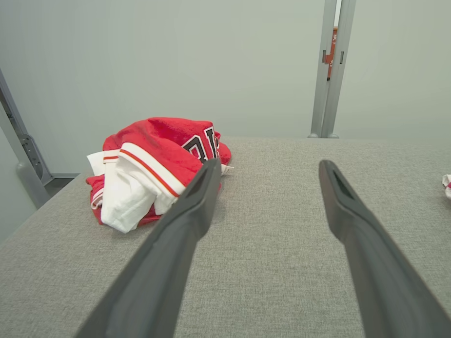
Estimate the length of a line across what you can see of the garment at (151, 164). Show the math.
Physical size ≈ 16.5 cm
Edge pixels: (91, 206), (211, 123)
Size in pixels = sqrt((211 - 91)^2 + (206 - 123)^2) = 146 px
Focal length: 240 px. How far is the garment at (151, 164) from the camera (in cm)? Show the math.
Distance = focal length * physical size / size in pixels = 240 * 16.5 / 146 = 27.1 cm
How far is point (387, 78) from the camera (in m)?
0.713
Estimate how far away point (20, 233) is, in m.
0.274
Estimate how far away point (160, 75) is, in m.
0.705
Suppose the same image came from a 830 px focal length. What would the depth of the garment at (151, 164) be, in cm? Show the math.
Distance = focal length * physical size / size in pixels = 830 * 16.5 / 146 = 93.8 cm
